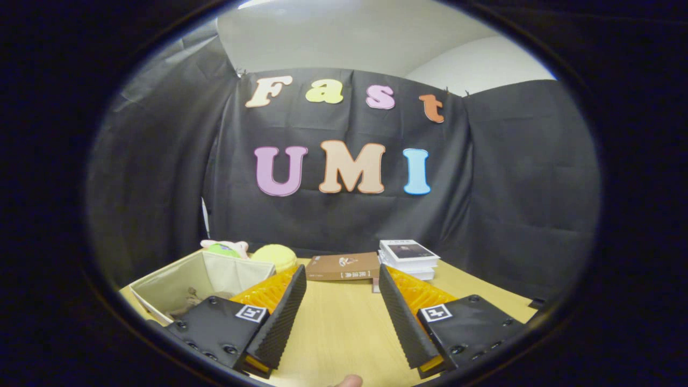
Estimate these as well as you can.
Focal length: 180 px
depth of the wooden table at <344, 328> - 31.9 cm
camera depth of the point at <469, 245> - 98.3 cm
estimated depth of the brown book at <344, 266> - 60.0 cm
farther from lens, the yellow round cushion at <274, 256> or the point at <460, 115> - the point at <460, 115>
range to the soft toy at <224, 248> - 49.1 cm
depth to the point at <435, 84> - 123.4 cm
